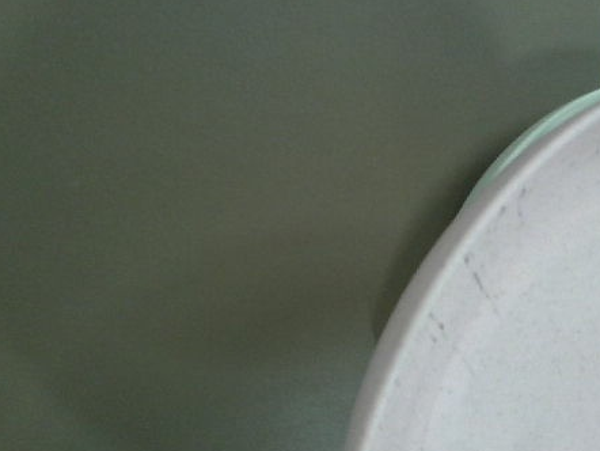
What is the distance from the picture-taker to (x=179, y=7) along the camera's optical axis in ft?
0.738

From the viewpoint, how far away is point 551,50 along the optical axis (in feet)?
0.959

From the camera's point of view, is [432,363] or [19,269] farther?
[19,269]

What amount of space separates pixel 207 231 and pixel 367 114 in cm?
8.2

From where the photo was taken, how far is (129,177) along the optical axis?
0.232 metres

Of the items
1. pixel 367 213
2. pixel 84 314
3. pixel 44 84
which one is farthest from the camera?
pixel 367 213

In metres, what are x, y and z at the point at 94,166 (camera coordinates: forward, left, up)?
(0.226, 0.074, 0.021)

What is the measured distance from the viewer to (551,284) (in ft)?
0.608

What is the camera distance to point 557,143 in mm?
161

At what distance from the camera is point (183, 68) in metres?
0.230

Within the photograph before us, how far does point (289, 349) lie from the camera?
0.275 m

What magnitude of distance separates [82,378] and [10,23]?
0.131 meters

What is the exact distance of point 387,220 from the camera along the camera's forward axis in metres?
0.278

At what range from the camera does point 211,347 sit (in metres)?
0.261

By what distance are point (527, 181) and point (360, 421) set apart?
0.075 metres

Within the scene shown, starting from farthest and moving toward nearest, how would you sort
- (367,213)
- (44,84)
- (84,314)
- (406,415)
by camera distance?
(367,213) → (84,314) → (44,84) → (406,415)

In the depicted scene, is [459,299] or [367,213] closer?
[459,299]

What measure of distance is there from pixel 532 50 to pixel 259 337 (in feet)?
0.584

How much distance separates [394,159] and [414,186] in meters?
0.017

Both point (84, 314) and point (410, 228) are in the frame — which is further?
point (410, 228)

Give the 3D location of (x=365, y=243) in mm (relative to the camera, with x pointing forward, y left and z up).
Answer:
(277, -29, -8)

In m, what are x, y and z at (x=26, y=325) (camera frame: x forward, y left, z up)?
(0.230, 0.100, -0.036)

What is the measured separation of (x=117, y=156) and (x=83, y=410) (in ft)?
0.328
